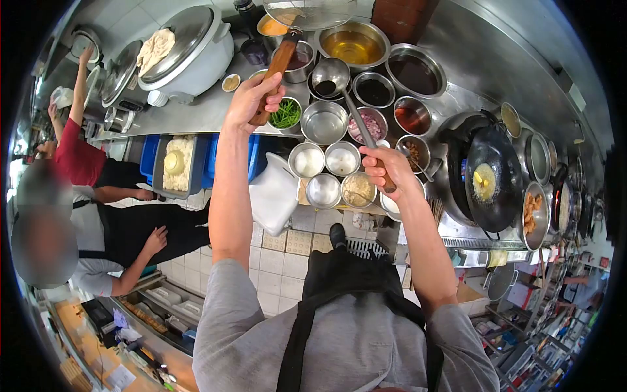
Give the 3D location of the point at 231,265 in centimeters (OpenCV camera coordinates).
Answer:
(-14.8, 12.5, 32.5)

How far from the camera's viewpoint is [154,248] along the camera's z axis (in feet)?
2.208

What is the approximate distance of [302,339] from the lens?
8.74 inches

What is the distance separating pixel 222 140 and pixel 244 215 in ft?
0.508

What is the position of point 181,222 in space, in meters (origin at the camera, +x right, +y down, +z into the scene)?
(-0.822, 0.163, 1.052)

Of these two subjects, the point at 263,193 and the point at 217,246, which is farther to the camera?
the point at 263,193

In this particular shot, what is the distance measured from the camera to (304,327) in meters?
0.251

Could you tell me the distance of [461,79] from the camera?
0.741 m

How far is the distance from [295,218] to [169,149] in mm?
1028

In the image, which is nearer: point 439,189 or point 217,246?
point 217,246

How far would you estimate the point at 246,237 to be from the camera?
15.57 inches

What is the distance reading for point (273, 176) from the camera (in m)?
1.061

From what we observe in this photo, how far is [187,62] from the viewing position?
1.561 feet

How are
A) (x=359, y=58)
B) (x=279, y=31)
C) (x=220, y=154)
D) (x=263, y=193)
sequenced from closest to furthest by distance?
(x=220, y=154) → (x=279, y=31) → (x=359, y=58) → (x=263, y=193)

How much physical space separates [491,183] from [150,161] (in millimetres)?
2149

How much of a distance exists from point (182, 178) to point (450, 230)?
55.69 inches

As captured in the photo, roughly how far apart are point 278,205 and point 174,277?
1.500 metres

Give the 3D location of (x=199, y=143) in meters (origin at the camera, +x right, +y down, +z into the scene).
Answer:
(-0.584, -0.268, 0.886)

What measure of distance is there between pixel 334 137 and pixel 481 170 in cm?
68.4

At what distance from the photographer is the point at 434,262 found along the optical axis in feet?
1.081

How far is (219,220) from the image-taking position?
36.1 cm

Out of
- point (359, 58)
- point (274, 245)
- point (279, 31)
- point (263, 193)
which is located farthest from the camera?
point (274, 245)

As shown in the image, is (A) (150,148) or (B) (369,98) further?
(A) (150,148)
